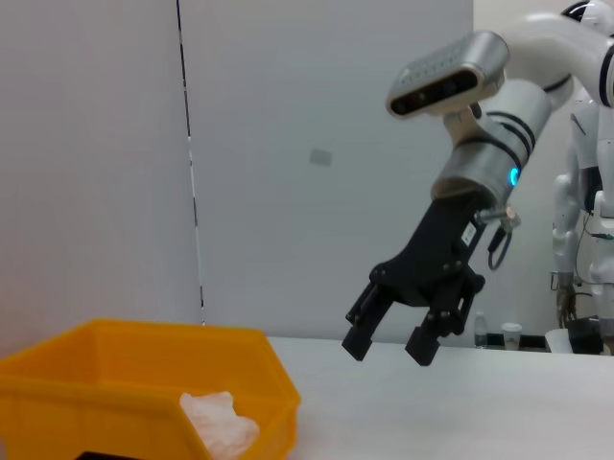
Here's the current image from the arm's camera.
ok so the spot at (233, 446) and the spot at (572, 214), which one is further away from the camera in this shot The spot at (572, 214)
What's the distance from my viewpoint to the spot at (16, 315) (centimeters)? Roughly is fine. Roughly 55 centimeters
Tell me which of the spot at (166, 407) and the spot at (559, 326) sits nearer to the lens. The spot at (166, 407)
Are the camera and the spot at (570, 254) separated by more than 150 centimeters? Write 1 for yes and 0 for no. 1
